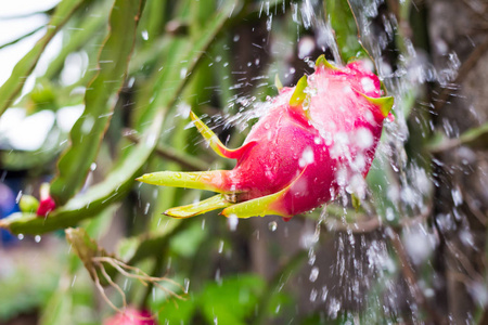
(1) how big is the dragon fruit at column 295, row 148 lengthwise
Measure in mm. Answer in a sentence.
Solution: From one end to the other, the dragon fruit at column 295, row 148 is roughly 145 millimetres.
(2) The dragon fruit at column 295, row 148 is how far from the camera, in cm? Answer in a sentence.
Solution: From where the picture was taken, the dragon fruit at column 295, row 148 is about 42.6 centimetres away.
